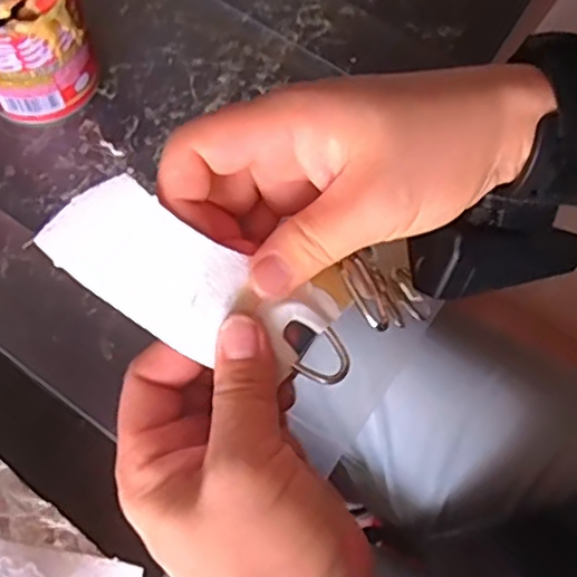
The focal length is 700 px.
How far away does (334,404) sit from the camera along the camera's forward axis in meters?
0.496

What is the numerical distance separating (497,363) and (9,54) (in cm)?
34.8

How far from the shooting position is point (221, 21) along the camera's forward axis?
39.5 centimetres

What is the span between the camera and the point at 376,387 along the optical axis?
1.605 ft

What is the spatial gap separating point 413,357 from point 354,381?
4.5 centimetres

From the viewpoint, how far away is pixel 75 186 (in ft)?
1.167

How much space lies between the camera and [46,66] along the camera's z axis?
33.3 cm

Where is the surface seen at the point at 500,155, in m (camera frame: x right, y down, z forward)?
(0.070, -0.044, 0.229)

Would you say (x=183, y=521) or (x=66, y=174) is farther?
(x=66, y=174)

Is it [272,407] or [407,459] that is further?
[407,459]

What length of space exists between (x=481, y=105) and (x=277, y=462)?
12.9 centimetres

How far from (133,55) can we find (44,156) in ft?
0.256

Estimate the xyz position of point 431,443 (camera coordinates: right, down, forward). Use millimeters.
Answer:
(98, 106, 477)

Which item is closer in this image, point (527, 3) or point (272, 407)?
point (272, 407)

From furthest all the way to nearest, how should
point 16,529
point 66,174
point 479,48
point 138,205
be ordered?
point 479,48 > point 66,174 > point 16,529 > point 138,205

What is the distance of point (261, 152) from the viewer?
227 mm

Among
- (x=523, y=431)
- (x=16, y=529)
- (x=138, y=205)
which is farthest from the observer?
(x=523, y=431)

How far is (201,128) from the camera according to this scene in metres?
0.223

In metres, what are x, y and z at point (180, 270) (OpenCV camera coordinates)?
(-0.035, -0.006, 0.228)

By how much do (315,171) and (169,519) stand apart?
4.64 inches

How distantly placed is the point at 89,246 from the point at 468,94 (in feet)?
0.431

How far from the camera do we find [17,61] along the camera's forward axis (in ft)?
1.061

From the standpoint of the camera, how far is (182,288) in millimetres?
229
